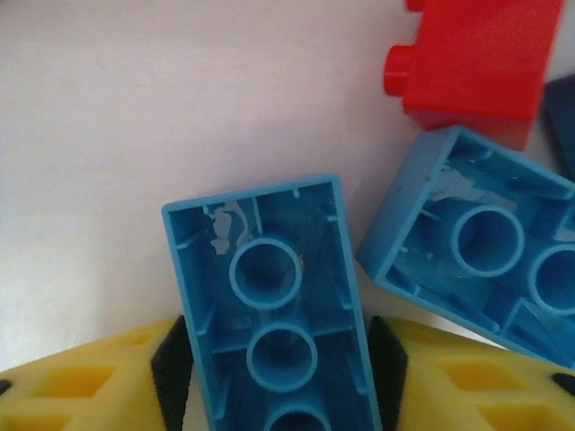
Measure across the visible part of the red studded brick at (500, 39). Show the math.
Physical span ≈ 2.0 cm
Opposite edges: (420, 20), (550, 51)
Span in pixels = √((550 − 420)² + (51 − 20)²) = 134 px
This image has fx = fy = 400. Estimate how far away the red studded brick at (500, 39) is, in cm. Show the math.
Distance = focal length × physical span ÷ span in pixels = 400 × 2.0 ÷ 134 = 6.0 cm
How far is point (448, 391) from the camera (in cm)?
6.0
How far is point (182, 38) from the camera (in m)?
0.091
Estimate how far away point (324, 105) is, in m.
0.092
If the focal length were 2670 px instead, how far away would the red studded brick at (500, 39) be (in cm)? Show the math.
Distance = focal length × physical span ÷ span in pixels = 2670 × 2.0 ÷ 134 = 39.9 cm
